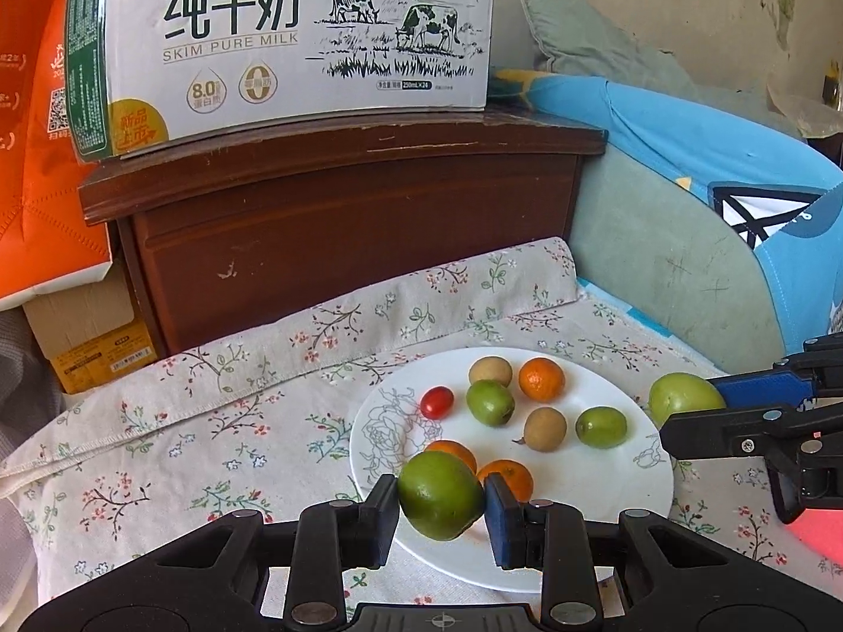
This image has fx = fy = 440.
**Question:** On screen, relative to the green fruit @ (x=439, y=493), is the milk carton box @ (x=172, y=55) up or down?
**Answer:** up

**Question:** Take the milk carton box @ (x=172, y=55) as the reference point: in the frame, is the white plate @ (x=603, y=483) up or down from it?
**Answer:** down

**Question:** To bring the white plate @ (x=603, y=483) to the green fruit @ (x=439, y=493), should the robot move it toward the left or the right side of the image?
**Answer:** left

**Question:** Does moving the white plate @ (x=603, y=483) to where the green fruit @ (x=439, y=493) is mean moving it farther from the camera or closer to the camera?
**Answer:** closer

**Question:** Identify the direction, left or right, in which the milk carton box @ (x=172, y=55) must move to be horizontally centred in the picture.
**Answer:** right

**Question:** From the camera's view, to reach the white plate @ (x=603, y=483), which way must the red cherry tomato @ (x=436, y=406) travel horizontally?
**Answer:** right

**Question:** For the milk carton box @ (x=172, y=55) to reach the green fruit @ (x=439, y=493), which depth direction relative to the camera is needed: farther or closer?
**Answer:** closer

